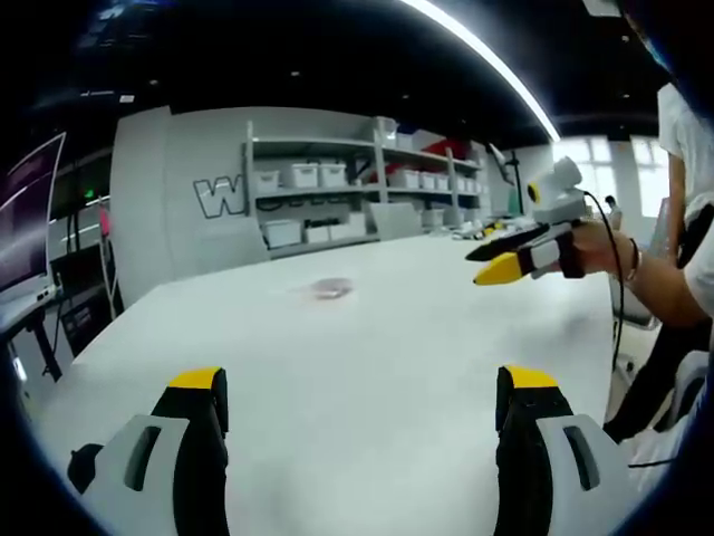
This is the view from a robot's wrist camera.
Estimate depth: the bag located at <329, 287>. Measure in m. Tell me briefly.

Approximately 0.46 m.

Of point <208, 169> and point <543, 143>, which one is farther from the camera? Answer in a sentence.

That's point <543, 143>.

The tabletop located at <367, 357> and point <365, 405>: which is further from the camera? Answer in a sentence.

The tabletop located at <367, 357> is more distant.

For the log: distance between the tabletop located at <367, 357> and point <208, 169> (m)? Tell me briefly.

Just about 2.34 m.

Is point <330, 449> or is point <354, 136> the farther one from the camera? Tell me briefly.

point <354, 136>

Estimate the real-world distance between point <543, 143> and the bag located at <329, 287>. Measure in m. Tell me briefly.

Roughly 5.16 m in a straight line.

